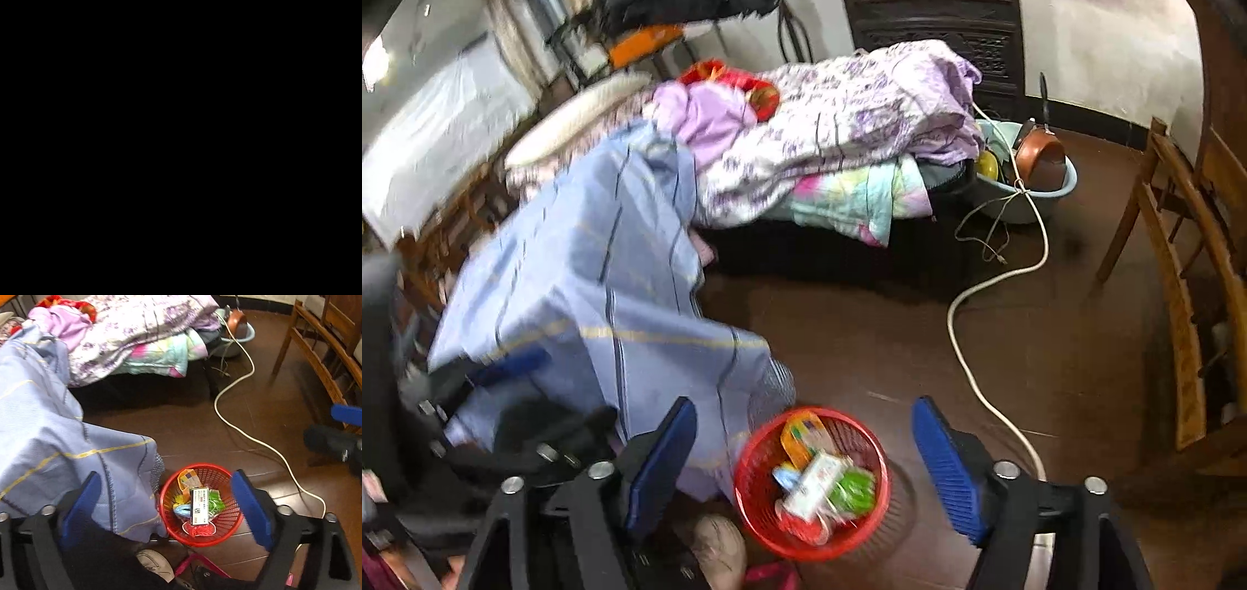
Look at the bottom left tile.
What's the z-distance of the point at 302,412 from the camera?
About 72.6 centimeters.
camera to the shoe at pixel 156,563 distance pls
It's about 45.1 centimeters away.
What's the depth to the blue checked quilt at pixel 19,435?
I'd estimate 13.9 centimeters.
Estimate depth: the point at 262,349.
The depth is 93.9 centimeters.
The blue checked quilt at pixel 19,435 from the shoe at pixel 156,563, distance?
49.0 centimeters
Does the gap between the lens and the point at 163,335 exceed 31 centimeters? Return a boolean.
true
